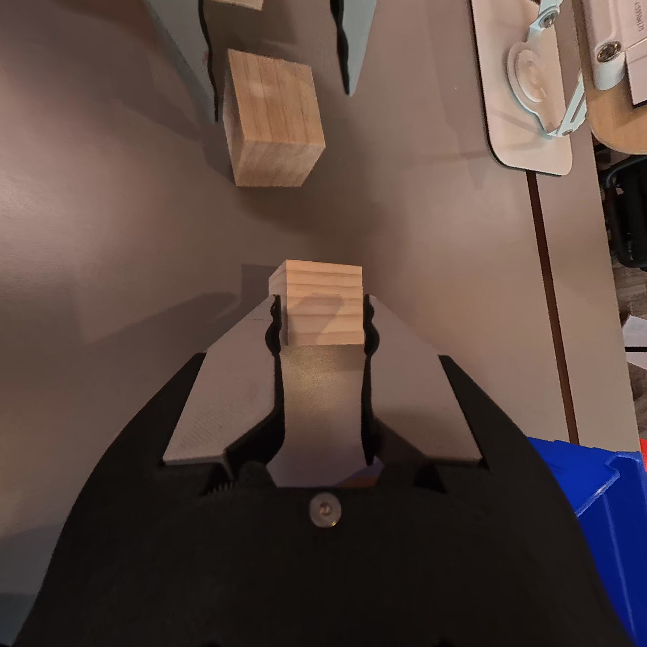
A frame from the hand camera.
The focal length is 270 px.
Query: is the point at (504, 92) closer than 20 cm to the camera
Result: No
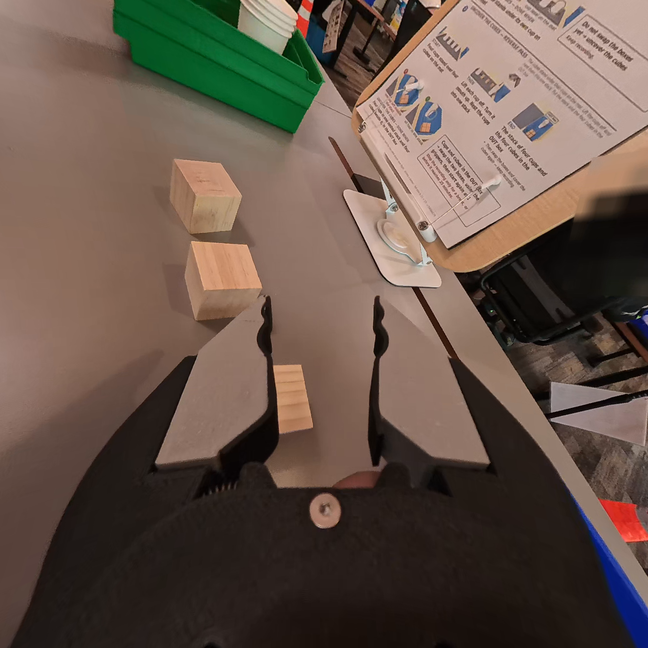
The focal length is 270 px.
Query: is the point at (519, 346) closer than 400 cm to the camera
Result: Yes
